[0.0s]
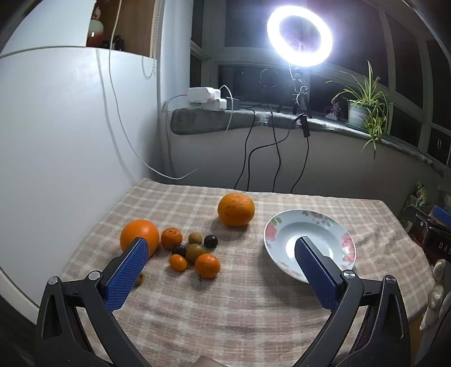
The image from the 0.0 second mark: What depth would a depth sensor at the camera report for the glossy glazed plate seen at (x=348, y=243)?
0.243 m
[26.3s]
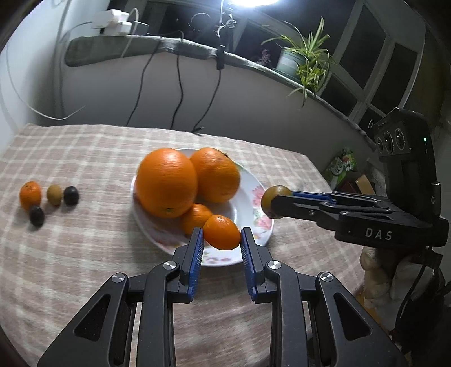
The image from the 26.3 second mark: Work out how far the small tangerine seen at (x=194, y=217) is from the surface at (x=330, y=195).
0.144 m
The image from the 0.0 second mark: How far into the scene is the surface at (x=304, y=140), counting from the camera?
0.495 m
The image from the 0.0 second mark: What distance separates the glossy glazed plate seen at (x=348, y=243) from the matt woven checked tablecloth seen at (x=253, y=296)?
0.197 m
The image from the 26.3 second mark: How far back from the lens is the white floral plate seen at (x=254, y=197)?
0.240 m
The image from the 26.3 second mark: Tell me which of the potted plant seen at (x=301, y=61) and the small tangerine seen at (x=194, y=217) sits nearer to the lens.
the small tangerine
